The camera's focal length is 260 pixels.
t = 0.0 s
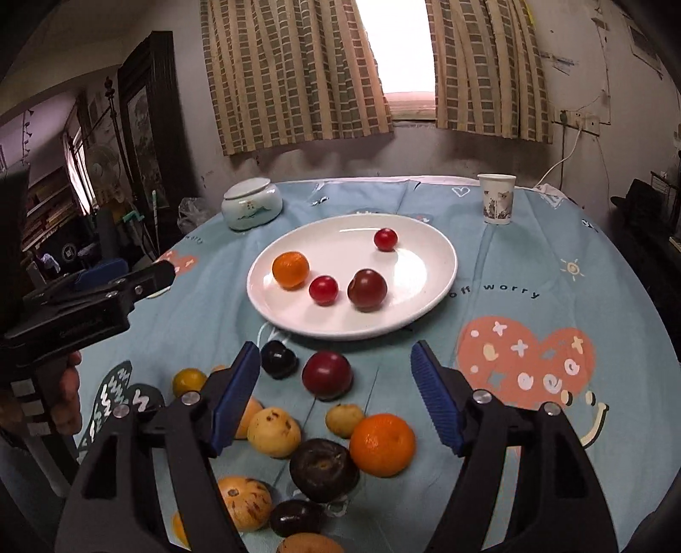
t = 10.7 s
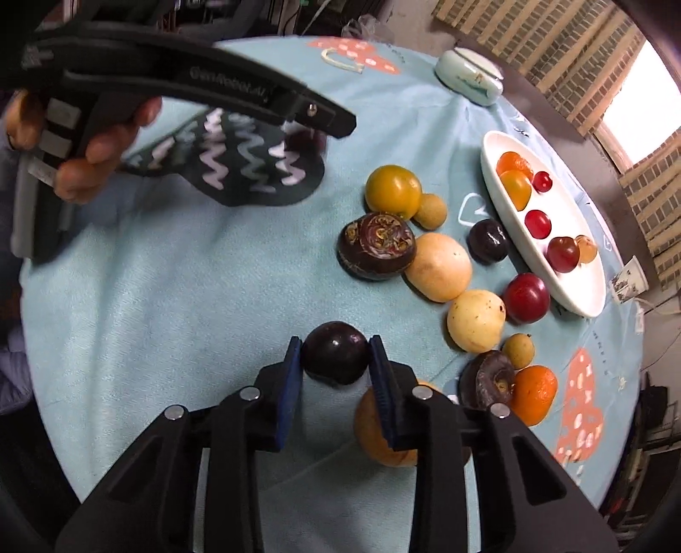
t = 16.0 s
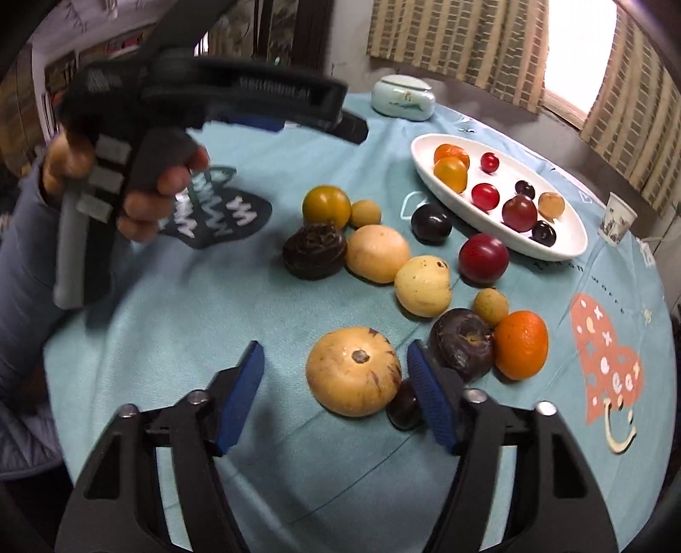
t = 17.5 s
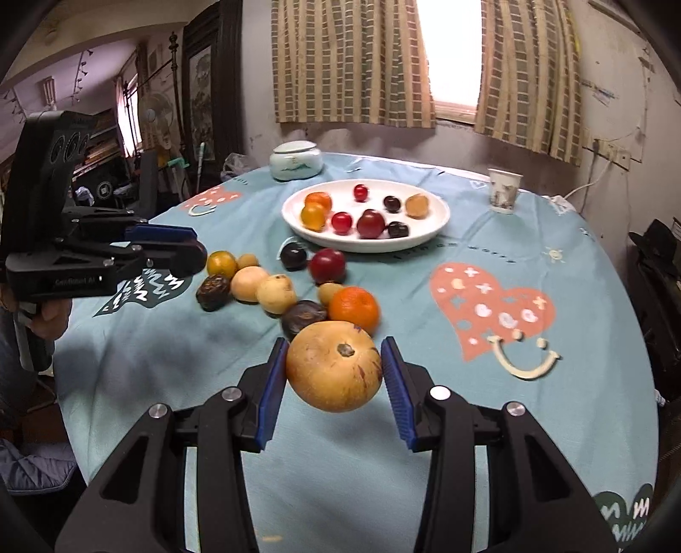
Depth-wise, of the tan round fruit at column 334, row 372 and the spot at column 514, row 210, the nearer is the tan round fruit at column 334, row 372.
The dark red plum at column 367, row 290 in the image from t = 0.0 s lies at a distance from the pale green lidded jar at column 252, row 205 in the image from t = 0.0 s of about 13.6 in.
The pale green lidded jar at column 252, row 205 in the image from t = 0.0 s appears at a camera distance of 19.3 in.
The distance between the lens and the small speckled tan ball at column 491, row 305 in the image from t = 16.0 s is 6.0 in.
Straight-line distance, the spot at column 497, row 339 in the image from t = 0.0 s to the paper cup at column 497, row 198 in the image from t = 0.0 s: 10.6 in.
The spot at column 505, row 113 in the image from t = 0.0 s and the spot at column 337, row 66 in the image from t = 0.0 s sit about 25.6 in from each other.
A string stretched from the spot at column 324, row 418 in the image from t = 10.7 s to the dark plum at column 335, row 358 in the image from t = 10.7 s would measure 1.4 in.
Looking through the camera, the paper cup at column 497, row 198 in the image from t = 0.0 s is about 14.3 in away.
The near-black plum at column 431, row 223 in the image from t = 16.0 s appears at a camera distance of 8.0 in.
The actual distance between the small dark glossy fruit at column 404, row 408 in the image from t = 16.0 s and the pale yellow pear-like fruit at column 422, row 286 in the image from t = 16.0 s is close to 2.8 in.
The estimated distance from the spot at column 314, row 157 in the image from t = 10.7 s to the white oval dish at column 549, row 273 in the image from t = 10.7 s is 8.2 in.
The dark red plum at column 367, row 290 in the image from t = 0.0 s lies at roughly 10.0 in from the camera.
